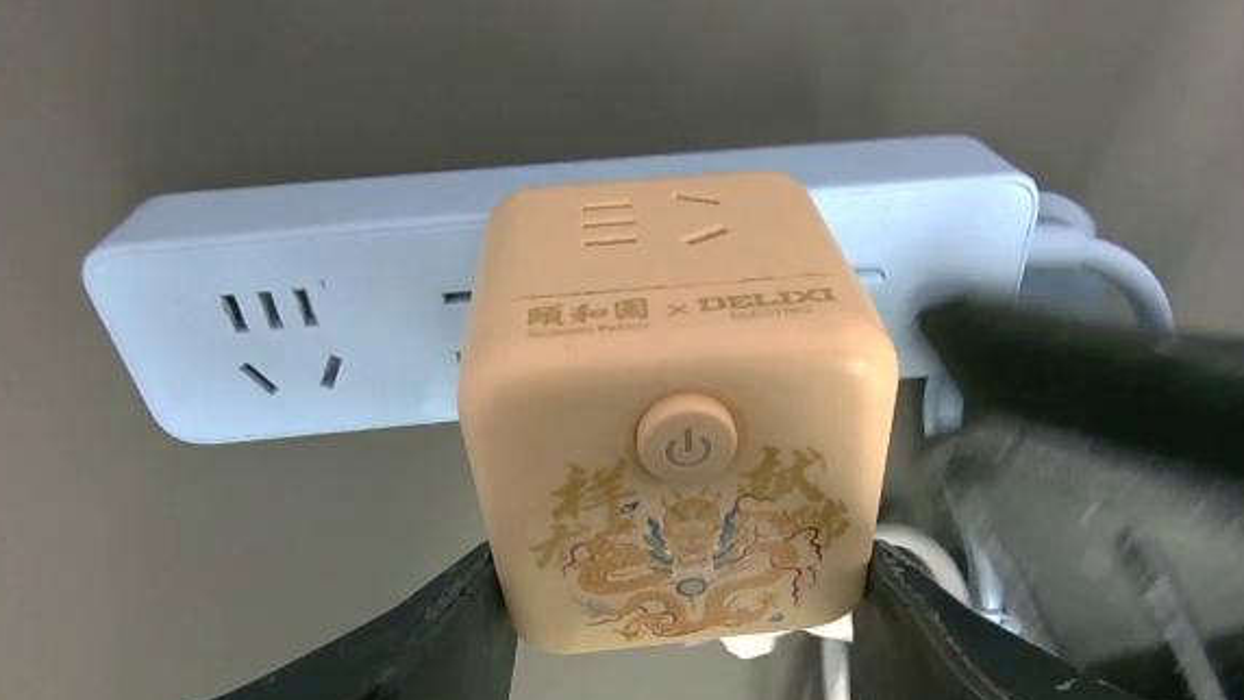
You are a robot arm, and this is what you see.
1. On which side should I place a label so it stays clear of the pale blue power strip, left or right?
right
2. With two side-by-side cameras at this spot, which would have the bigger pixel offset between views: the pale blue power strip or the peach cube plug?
the peach cube plug
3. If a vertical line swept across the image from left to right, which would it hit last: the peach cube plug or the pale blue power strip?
the peach cube plug
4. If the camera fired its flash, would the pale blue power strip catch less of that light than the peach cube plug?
yes
